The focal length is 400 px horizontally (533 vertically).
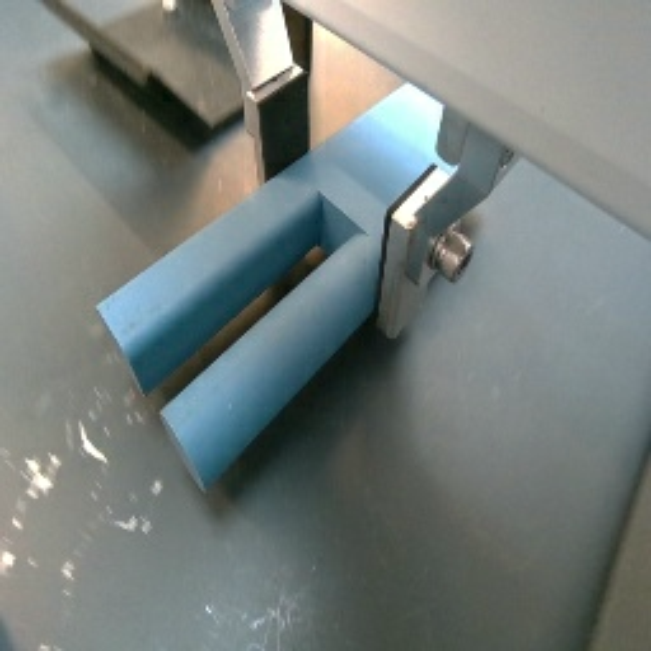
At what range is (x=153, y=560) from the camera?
111 mm

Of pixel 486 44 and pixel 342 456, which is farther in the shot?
pixel 342 456

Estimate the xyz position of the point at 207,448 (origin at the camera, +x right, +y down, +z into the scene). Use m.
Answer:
(-0.029, 0.024, 0.104)

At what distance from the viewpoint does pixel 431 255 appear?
0.378 feet

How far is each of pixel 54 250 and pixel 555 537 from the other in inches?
7.92

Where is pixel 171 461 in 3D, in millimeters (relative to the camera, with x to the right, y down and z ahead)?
(-46, 32, 124)

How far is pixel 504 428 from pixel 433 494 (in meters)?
0.032

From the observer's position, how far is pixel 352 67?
0.246 metres

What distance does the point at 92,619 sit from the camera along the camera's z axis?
0.103 meters

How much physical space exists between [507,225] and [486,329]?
0.051 m

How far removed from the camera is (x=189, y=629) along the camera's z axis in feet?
0.337

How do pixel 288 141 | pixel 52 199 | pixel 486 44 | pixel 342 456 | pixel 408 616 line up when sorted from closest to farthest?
pixel 486 44 < pixel 408 616 < pixel 342 456 < pixel 288 141 < pixel 52 199

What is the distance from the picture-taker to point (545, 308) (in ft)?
0.516

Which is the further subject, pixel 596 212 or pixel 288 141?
pixel 596 212

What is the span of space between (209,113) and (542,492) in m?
0.194

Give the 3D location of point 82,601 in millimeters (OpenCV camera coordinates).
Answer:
(-63, 55, 105)

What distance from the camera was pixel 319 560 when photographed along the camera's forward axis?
0.366 feet

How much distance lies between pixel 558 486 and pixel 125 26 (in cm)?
29.6

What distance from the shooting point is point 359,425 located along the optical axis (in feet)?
0.431

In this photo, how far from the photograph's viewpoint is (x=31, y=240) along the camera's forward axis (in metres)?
0.169

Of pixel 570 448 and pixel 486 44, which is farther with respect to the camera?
pixel 570 448

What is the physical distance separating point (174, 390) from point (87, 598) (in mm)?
51

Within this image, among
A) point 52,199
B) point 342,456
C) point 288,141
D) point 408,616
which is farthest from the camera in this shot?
point 52,199
